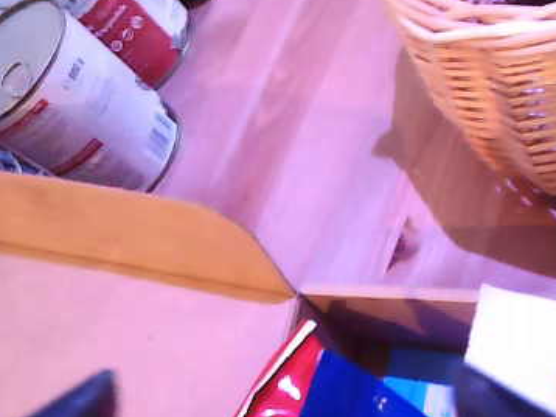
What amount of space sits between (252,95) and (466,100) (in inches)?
9.13

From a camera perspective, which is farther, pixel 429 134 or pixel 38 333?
pixel 429 134

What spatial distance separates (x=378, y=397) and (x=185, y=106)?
336mm

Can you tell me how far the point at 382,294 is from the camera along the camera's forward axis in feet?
0.918

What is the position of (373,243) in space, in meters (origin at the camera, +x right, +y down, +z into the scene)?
(0.051, 0.019, 0.378)

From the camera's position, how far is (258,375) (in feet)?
0.939

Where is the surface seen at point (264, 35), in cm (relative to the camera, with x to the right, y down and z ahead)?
(-1.0, -12.5, 51.2)

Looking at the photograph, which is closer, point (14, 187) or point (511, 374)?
point (511, 374)

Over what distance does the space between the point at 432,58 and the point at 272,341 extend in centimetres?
13.1

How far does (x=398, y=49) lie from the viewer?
1.433 ft

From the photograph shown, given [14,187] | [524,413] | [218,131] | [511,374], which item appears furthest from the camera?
[218,131]

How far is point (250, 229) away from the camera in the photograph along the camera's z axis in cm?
42.9

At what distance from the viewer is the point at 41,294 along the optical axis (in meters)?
0.330

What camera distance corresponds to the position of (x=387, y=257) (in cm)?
37.0

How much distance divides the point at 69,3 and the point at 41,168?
117mm

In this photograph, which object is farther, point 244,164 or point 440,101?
point 244,164

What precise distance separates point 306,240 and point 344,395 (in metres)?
0.183

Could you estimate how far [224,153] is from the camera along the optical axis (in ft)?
1.557

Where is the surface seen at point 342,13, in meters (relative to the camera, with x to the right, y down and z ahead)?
(0.043, -0.131, 0.479)

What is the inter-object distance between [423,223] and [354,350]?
0.079m

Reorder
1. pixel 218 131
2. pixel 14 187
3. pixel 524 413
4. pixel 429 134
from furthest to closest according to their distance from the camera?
pixel 218 131 > pixel 429 134 > pixel 14 187 > pixel 524 413

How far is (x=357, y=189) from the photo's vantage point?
402 millimetres

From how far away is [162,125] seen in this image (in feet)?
1.617
